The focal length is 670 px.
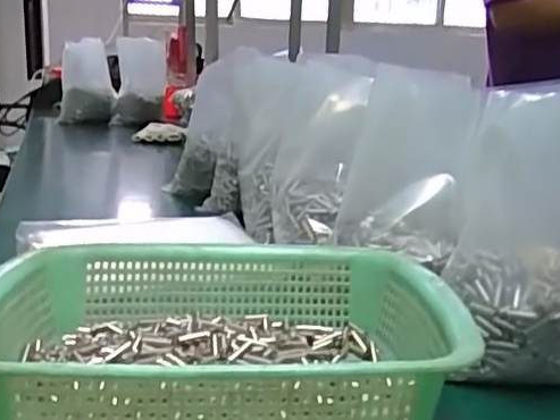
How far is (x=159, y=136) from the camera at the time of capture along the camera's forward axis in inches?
60.36

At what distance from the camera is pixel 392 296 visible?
0.51 m

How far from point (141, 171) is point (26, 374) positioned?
1453 mm

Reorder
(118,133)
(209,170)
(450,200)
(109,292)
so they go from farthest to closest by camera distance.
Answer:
(118,133)
(209,170)
(450,200)
(109,292)

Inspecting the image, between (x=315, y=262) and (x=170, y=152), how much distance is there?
107.2 centimetres

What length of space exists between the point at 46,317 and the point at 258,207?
14.51 inches

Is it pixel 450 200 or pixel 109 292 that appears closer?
pixel 109 292

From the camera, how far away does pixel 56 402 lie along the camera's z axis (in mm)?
342

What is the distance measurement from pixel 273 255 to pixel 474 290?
6.17 inches

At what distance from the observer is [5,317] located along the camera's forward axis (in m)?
0.44

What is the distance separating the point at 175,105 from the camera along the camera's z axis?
1663 millimetres

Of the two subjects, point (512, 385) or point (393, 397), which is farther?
point (512, 385)

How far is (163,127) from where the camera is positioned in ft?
5.06

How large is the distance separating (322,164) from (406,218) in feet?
0.51

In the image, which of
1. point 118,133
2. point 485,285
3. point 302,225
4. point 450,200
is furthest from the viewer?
point 118,133

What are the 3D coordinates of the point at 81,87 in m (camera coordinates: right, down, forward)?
(-0.501, -0.308, 1.707)

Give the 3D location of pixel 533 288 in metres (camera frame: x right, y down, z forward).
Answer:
(0.180, 0.056, 0.478)

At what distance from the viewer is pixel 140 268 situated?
0.53 meters

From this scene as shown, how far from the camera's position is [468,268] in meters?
0.50

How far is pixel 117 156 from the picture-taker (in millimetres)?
1757

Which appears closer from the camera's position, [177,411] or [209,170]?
[177,411]

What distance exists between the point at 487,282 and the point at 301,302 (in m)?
0.15

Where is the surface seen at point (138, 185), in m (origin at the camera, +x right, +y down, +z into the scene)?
(-0.378, -0.065, 1.802)
